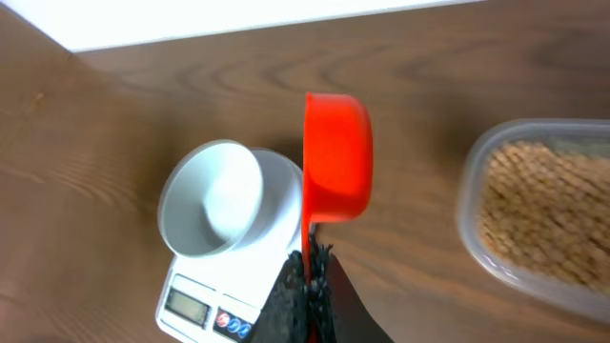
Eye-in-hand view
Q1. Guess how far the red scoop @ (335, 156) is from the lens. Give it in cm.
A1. 9.6 centimeters, roughly.

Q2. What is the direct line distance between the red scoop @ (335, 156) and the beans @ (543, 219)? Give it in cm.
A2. About 18.9 centimeters, straight-line.

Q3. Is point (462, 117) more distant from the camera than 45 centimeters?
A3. No

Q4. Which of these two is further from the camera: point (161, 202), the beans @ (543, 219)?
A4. Probably point (161, 202).

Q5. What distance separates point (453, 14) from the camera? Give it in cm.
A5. Close to 37.6 centimeters.

